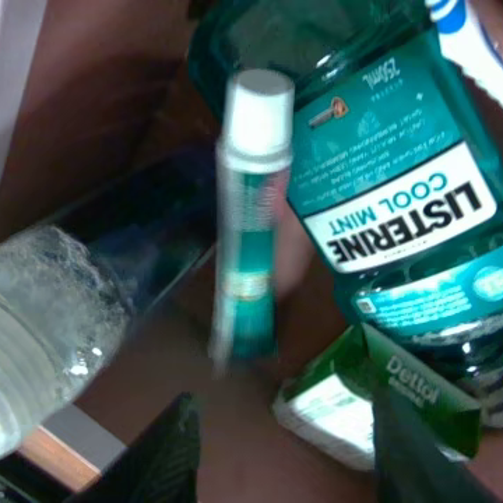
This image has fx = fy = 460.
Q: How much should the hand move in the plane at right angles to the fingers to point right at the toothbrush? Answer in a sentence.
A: You point straight at the toothbrush after moving 49 millimeters right and 71 millimeters up.
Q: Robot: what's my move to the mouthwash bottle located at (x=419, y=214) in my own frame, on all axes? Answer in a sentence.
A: To land the fingertips on the mouthwash bottle located at (x=419, y=214), translate the gripper 44 millimeters right, 23 millimeters up and 59 millimeters forward.
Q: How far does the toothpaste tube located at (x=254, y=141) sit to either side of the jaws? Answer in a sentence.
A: The left/right gap between the gripper fingers and the toothpaste tube measures 6 millimeters left.
